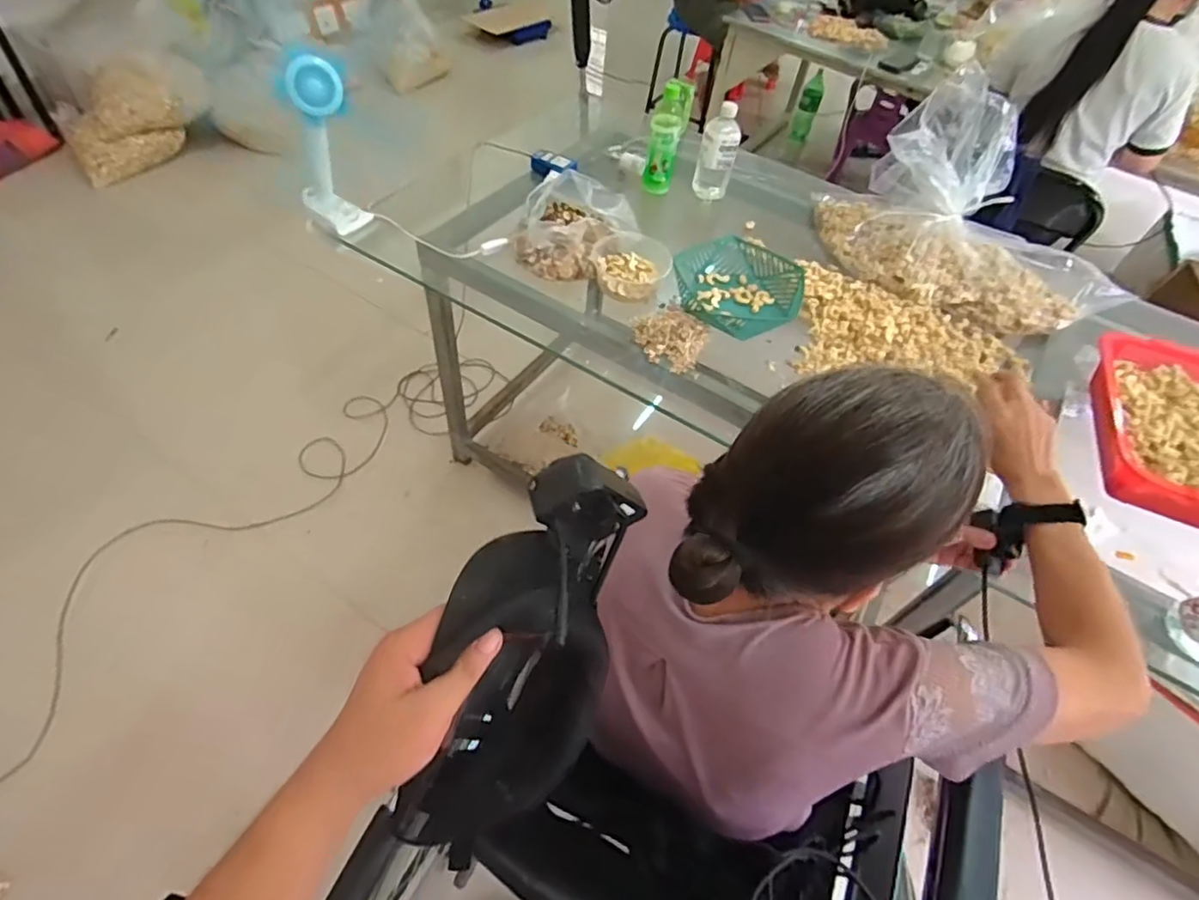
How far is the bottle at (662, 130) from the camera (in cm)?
126.7
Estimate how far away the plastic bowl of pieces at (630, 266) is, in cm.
110.0
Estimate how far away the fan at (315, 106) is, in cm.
104.2
